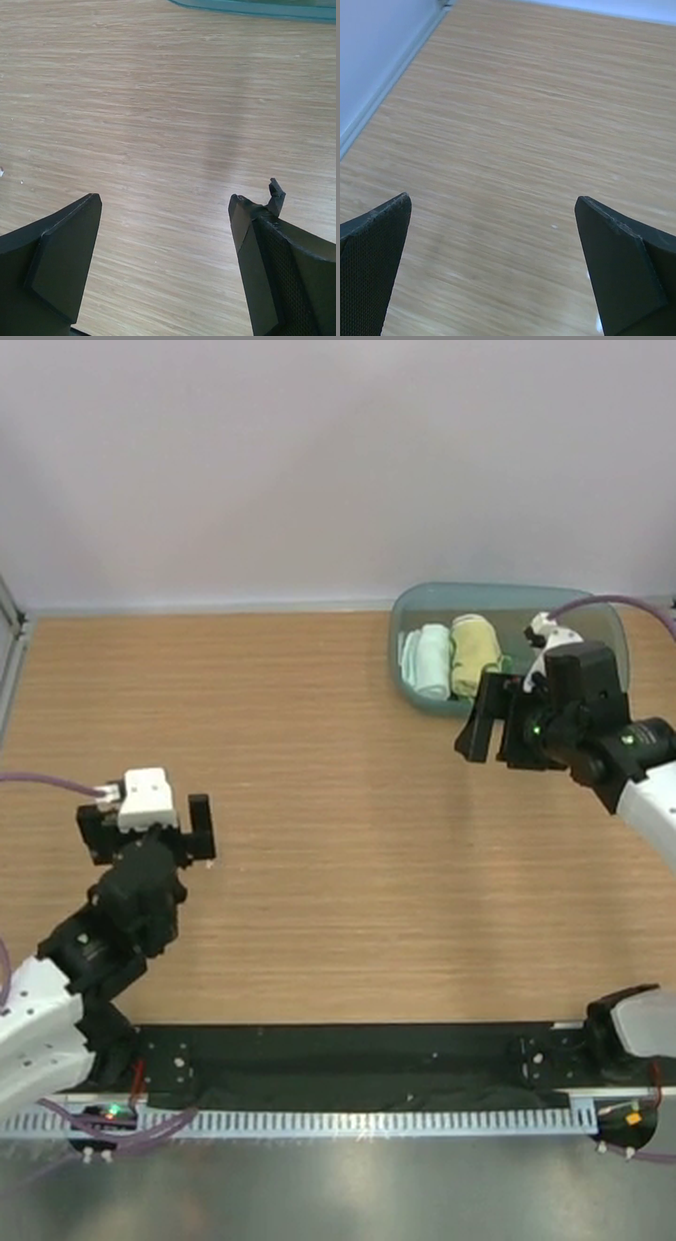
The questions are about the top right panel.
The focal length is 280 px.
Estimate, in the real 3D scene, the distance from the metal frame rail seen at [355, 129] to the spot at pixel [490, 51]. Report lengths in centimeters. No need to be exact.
24 cm

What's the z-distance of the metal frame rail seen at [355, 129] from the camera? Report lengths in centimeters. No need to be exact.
38 cm

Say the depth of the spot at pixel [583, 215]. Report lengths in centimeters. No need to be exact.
14 cm

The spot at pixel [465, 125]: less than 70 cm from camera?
yep

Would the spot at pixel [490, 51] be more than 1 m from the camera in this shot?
nope

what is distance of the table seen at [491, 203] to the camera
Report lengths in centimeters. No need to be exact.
31 cm

